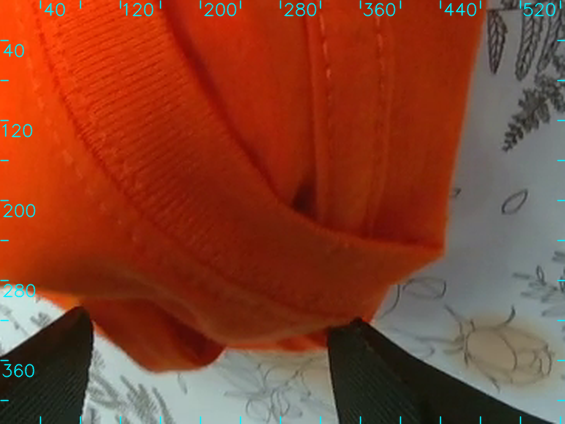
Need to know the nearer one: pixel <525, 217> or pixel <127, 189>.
Pixel <127, 189>
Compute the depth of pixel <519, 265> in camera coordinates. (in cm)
13.9 centimetres
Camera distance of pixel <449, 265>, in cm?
14.5 centimetres
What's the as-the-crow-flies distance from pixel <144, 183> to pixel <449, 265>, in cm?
8.2 centimetres
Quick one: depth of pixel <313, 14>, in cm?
8.9 centimetres
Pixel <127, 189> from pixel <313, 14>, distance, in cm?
3.7 centimetres
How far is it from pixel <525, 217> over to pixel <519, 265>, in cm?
1.2 centimetres
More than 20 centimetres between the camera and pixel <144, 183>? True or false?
False
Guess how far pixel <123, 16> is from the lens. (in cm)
8.5 centimetres
